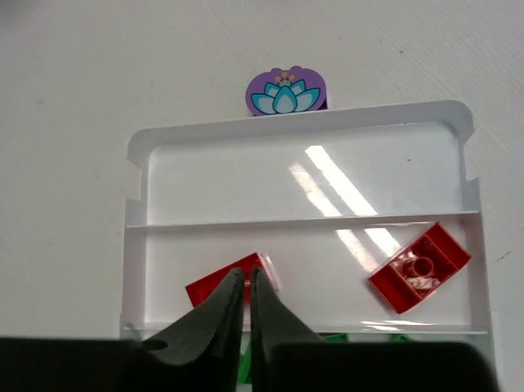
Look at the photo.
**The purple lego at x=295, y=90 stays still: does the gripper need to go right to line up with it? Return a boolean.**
True

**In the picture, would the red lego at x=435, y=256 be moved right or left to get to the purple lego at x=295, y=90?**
Left

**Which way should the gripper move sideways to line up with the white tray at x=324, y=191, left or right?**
Right

